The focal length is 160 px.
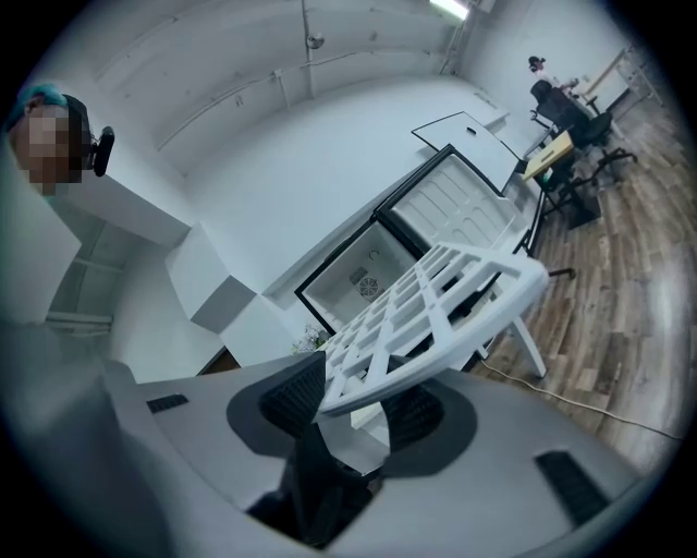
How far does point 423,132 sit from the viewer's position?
3.421ft

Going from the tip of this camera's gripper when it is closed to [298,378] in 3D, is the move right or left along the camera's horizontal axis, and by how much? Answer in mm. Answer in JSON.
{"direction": "left", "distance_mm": 20}

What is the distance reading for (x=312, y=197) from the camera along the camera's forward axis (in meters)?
1.026

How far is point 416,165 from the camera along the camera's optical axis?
1054 mm

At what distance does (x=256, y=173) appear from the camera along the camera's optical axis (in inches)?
42.12

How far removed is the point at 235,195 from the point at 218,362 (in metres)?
1.234

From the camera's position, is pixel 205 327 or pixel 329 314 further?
pixel 205 327

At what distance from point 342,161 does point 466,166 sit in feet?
2.942

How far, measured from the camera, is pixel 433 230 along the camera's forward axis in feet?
1.549

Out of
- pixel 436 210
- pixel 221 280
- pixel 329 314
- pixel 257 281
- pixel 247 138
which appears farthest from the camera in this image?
pixel 247 138

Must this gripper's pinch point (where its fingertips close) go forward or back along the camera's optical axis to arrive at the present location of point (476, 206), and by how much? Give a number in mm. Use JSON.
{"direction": "forward", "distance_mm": 343}

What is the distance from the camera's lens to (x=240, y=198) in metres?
1.039

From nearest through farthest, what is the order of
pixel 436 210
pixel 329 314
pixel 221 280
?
pixel 436 210 → pixel 329 314 → pixel 221 280

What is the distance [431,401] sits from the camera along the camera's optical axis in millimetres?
56

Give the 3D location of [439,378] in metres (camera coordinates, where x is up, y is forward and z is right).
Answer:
(-0.049, 0.065, 0.043)

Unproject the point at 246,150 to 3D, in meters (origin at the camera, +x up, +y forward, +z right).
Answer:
(1.124, 1.121, -0.919)

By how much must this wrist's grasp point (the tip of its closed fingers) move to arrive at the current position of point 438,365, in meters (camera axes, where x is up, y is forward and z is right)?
(0.013, -0.043, 0.047)

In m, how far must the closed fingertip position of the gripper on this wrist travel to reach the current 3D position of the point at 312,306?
0.473

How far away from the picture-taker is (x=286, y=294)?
1011 mm

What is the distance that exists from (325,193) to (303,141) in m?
0.612

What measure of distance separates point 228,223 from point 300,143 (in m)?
0.866

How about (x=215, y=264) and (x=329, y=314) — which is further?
(x=215, y=264)

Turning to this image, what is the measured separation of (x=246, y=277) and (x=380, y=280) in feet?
2.709

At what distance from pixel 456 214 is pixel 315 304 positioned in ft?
1.886

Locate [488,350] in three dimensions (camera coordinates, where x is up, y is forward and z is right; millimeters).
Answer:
(-587, 1002, 1100)

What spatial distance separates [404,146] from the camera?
1.075 m

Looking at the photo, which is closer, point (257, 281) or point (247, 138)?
point (257, 281)
